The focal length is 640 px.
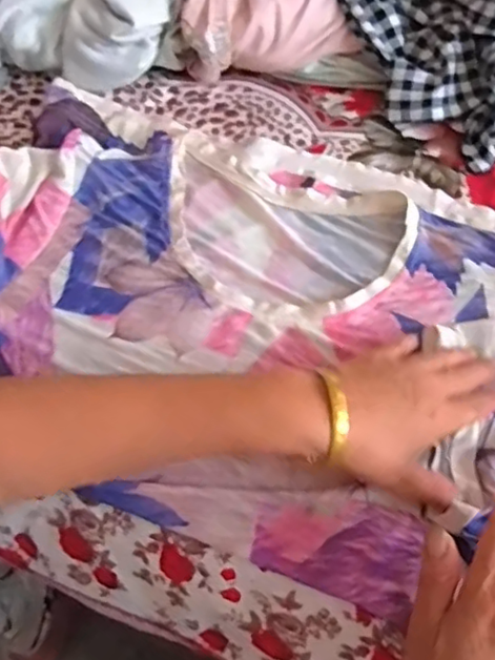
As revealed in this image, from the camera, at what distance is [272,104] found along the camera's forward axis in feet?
1.904

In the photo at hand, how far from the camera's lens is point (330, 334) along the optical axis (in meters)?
0.456

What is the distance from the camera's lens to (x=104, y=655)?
31.63 inches

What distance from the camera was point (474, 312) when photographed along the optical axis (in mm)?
455

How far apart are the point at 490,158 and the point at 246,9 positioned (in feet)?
0.770

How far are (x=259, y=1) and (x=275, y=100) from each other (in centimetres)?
7.6

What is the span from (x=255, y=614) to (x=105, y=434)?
15.6cm

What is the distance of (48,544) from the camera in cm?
43.8

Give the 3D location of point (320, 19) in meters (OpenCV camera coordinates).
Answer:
(0.064, -0.259, 0.562)

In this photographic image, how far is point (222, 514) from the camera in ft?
1.295

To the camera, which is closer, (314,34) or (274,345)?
(274,345)

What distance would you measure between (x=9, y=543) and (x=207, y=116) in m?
0.381

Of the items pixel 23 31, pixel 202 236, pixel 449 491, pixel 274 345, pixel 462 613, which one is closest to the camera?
pixel 462 613

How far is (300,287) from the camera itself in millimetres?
477

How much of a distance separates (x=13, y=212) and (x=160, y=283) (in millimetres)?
131

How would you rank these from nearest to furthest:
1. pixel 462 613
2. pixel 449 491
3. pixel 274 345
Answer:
pixel 462 613
pixel 449 491
pixel 274 345

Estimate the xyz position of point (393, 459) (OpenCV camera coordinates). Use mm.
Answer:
(85, 76, 360)

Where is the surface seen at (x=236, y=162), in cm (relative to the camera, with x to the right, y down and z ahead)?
(-0.6, -13.3, 53.4)

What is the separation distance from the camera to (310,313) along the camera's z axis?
0.465m

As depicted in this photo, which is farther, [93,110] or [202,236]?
[93,110]

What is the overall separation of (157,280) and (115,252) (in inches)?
1.65

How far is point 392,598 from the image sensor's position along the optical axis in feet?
1.209
